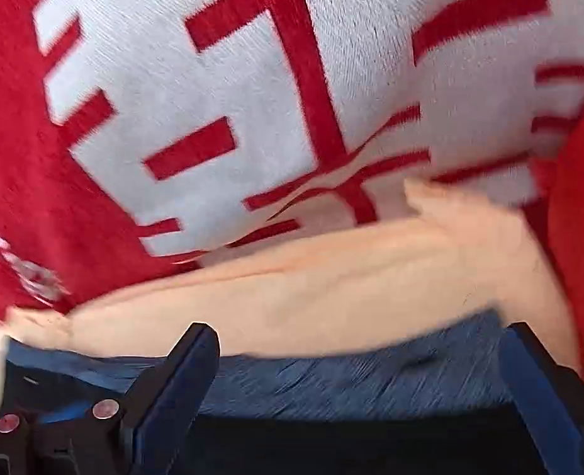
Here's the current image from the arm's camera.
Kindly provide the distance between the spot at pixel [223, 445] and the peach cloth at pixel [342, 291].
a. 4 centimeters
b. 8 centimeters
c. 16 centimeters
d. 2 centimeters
c.

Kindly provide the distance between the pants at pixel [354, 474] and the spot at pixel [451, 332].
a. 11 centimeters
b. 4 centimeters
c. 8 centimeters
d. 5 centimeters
a.

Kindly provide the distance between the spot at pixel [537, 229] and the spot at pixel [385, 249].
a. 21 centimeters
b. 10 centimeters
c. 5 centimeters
b.

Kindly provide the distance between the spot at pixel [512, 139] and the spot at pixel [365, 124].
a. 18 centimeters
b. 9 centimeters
b.

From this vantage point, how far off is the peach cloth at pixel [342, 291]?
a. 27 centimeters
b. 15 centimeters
a.

